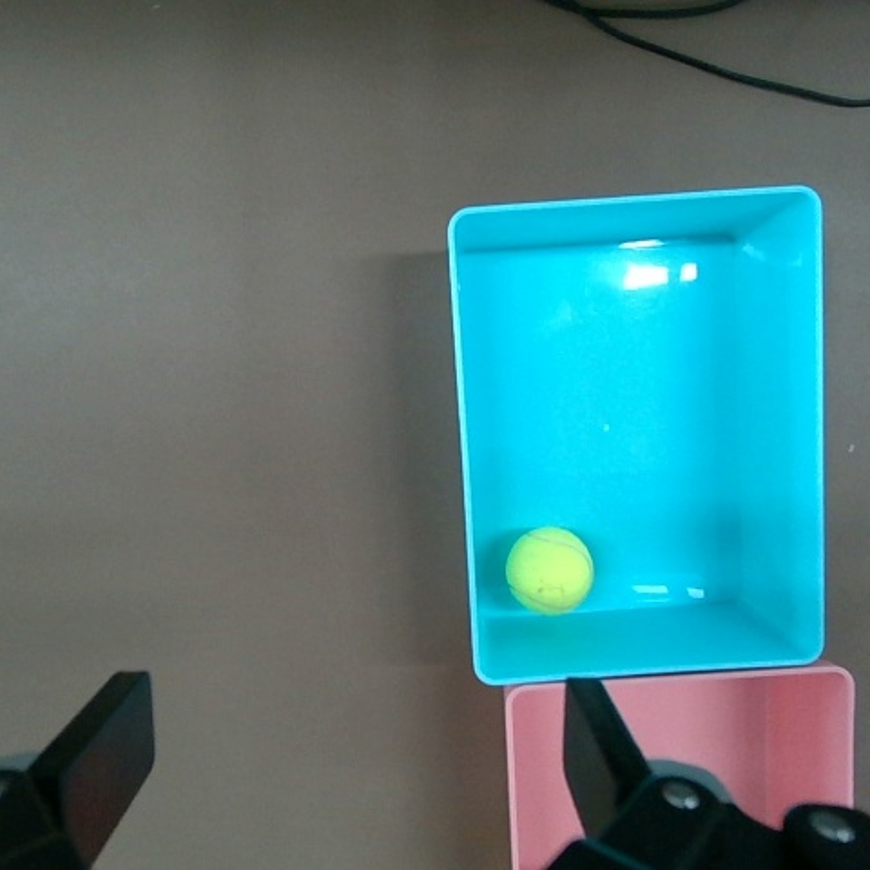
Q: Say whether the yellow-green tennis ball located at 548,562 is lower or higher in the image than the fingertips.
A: The yellow-green tennis ball located at 548,562 is higher in the image.
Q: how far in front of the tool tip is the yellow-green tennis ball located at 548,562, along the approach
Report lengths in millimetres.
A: 343 millimetres from the fingertips.
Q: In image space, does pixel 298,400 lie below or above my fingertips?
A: Pixel 298,400 appears above the fingertips in the camera image.
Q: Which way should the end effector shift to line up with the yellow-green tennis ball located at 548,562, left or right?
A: Looks like right.
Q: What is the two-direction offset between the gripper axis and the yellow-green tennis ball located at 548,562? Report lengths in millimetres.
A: Shift 115 millimetres right and 72 millimetres down.
